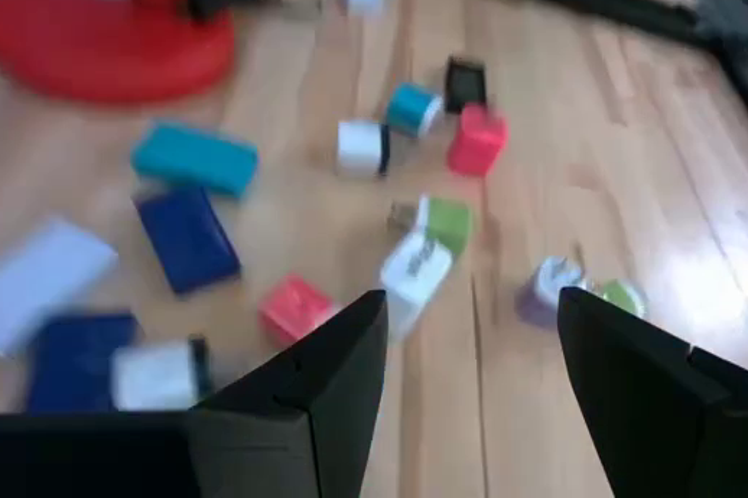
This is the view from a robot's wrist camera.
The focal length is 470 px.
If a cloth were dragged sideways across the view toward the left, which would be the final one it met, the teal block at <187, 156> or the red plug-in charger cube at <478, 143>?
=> the teal block
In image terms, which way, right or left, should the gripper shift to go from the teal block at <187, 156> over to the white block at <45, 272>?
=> left
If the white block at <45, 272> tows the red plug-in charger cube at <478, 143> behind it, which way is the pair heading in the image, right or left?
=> left
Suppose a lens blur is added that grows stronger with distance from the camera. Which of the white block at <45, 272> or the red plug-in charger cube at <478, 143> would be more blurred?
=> the red plug-in charger cube
